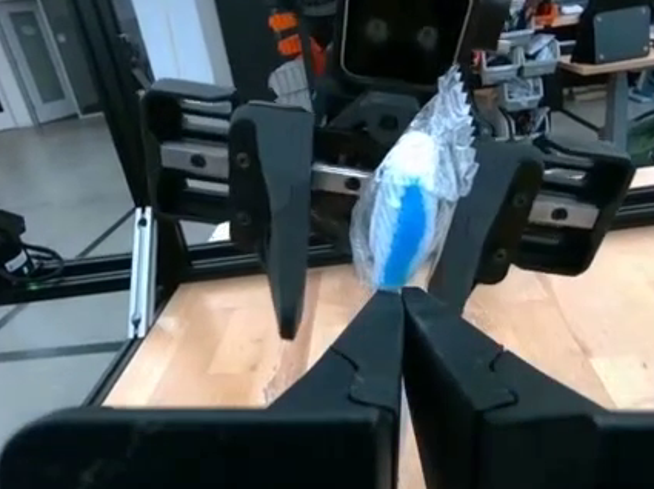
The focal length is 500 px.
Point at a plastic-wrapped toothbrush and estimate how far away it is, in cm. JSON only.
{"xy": [414, 189], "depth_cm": 11.3}
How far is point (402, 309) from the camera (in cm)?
9.1
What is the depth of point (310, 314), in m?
0.52
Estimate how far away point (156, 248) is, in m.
0.58
